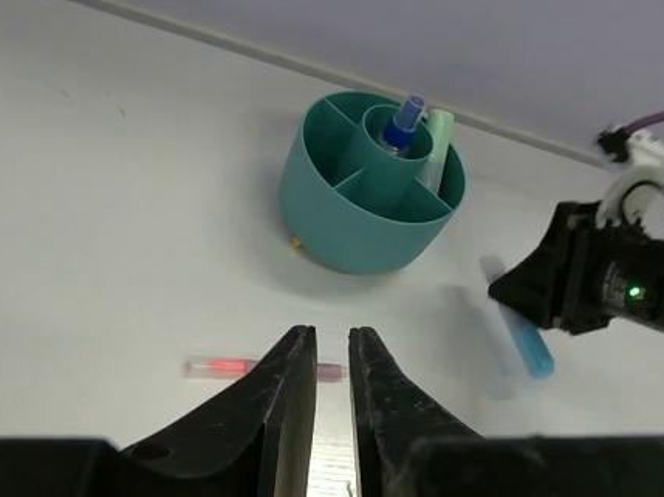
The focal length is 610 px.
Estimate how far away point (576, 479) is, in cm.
3.2
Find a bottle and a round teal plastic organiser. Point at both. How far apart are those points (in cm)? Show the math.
Bottle: at (400, 130), depth ~ 47.3 cm
Round teal plastic organiser: at (378, 222), depth ~ 46.0 cm
Difference in the image plane ~ 7.4 cm
Depth difference = 47.3 - 46.0 = 1.3 cm
Straight-line distance = sqrt(difference in the image plane**2 + depth difference**2) = sqrt(7.4**2 + 1.3**2) = 7.5 cm
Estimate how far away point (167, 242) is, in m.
0.487
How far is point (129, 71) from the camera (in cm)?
57.8
